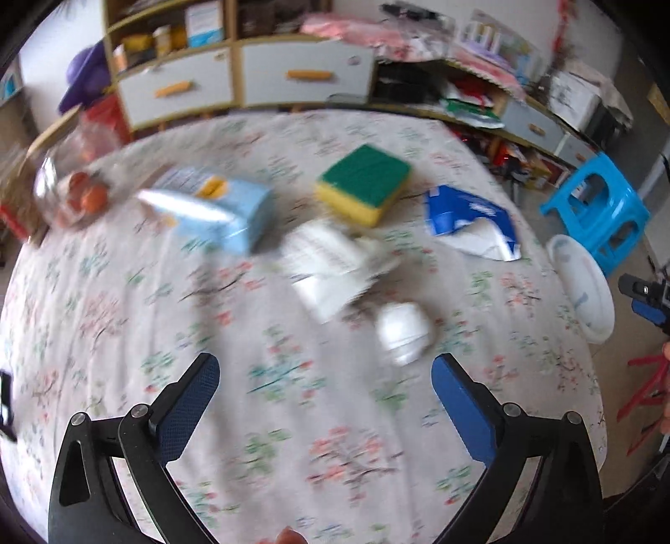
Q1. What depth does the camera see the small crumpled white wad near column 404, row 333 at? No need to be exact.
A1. Roughly 16 cm.

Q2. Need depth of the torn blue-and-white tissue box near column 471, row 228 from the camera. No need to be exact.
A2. Its depth is about 23 cm.

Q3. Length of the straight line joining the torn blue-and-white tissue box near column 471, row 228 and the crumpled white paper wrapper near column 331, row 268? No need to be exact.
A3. Somewhere around 16 cm.

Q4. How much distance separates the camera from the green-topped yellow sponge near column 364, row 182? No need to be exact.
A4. Looks like 21 cm.

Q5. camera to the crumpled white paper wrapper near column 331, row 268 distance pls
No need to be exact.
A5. Around 16 cm.

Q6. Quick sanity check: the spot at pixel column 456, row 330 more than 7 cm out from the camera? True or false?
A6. True

